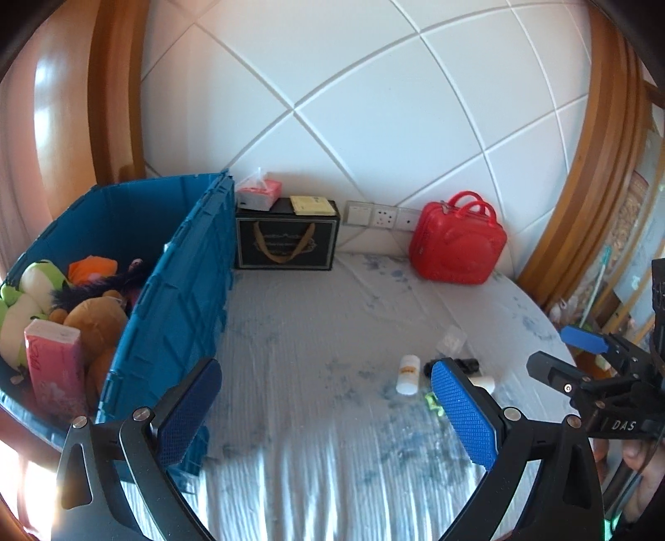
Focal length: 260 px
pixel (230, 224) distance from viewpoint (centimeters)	50.7
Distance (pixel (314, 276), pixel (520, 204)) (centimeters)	84.6
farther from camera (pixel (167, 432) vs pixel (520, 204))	pixel (520, 204)
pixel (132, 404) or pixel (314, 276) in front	pixel (132, 404)
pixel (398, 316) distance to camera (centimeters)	66.1
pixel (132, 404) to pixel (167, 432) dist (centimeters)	13.6
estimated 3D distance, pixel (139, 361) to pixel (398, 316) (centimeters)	60.4
